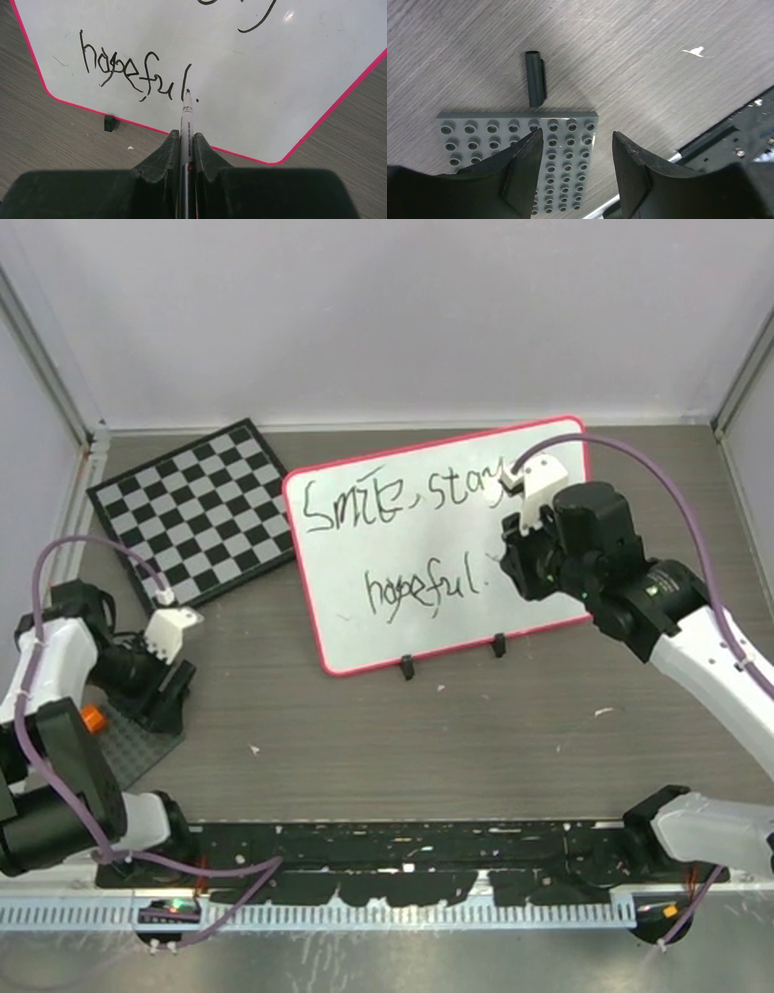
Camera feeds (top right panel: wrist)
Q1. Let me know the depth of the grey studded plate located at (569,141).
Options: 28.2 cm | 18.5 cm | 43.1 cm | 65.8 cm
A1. 18.5 cm

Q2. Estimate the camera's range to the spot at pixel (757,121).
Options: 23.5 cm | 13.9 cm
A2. 23.5 cm

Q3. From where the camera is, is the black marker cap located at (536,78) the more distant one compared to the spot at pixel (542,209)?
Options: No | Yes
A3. No

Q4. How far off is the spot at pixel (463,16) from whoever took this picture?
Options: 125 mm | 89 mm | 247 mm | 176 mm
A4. 125 mm

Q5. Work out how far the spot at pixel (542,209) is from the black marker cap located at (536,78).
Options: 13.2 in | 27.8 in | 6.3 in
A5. 6.3 in

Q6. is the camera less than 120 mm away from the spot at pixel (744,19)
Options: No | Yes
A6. No

